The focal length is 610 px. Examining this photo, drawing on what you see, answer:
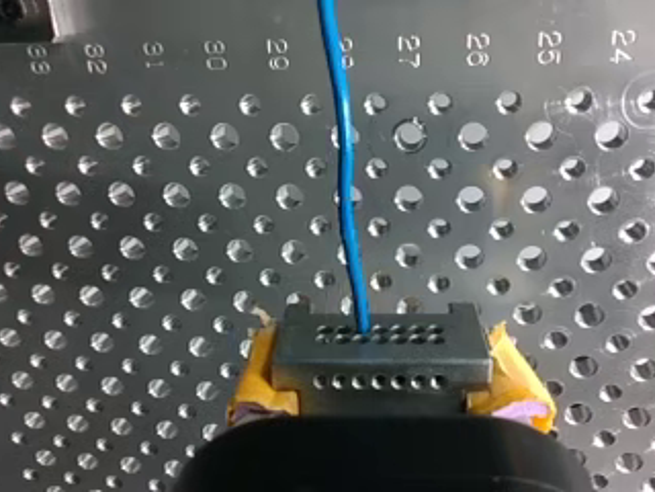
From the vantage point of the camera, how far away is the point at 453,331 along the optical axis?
11.1 cm

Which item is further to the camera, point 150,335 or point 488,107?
point 150,335

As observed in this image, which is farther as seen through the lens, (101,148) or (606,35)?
(101,148)

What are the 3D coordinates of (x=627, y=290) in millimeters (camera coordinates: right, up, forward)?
(98, -14, 196)

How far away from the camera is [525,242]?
19.6 centimetres

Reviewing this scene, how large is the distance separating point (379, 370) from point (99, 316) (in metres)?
0.17

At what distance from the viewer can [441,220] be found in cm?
20.3

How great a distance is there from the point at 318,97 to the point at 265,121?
0.064ft

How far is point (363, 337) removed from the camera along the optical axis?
0.11m

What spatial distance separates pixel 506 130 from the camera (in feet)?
0.61

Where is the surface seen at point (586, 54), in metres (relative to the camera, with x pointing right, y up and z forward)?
(0.074, 0.054, 0.173)

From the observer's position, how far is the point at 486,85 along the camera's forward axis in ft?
0.60

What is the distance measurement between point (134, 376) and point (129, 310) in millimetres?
30

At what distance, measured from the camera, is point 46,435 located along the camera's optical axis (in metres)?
0.27

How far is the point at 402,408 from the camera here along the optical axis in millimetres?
107

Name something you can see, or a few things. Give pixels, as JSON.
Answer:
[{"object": "blue cable", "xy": [348, 206]}]

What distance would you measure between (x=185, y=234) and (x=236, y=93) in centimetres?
5.4
